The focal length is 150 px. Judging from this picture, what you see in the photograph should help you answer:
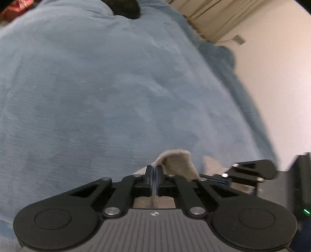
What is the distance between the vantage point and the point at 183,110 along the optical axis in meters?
0.307

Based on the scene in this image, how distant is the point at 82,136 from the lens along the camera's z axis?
156 millimetres

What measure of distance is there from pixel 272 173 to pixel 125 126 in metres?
0.223

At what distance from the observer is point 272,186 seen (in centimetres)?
13.7

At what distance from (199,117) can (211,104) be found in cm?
11.3

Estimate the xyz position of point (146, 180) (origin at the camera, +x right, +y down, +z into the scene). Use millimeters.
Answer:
(-7, 32, 102)

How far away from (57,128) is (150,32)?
0.559 metres

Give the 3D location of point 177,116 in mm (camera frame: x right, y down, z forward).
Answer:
(43, -40, 286)

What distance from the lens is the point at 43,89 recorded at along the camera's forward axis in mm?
137

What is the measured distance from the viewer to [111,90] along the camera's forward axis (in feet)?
0.724

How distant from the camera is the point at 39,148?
112 millimetres

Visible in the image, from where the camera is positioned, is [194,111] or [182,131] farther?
[194,111]

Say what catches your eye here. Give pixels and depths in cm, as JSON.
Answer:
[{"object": "blue blanket", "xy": [97, 96], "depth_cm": 19.5}, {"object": "pale wall", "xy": [272, 77], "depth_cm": 90.7}]

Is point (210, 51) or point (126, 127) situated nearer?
point (126, 127)

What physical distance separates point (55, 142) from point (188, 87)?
0.346 metres

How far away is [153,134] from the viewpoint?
0.745ft

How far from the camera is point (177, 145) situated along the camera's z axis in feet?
0.808

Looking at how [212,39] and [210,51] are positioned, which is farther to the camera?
[212,39]
